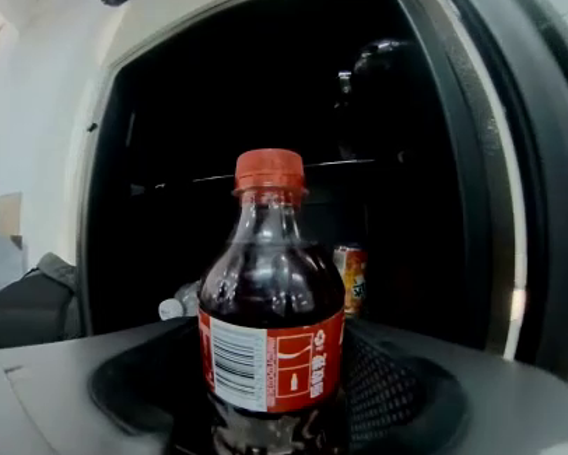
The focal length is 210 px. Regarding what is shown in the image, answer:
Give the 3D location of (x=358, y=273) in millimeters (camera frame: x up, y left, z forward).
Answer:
(-77, -125, 341)

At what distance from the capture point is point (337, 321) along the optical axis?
0.238 feet

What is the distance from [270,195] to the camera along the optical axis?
79 mm

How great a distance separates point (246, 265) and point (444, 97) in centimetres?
13.7

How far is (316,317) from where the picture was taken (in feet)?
0.215

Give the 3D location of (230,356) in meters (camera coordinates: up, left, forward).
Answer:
(-0.043, 0.017, 0.063)

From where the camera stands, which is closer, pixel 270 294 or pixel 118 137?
pixel 270 294

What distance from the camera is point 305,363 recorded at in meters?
0.064

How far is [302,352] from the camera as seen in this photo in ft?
0.207

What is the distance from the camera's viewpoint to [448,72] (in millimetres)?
89

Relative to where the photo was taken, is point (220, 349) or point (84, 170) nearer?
point (220, 349)

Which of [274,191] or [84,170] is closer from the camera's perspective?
[274,191]

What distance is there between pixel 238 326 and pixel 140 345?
31 millimetres

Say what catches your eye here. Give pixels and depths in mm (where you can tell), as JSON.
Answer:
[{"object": "soda bottle", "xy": [273, 315], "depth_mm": 62}, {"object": "door", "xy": [504, 172]}]

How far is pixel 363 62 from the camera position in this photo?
155mm

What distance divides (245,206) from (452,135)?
0.376ft

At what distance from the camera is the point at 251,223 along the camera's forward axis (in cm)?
7.7
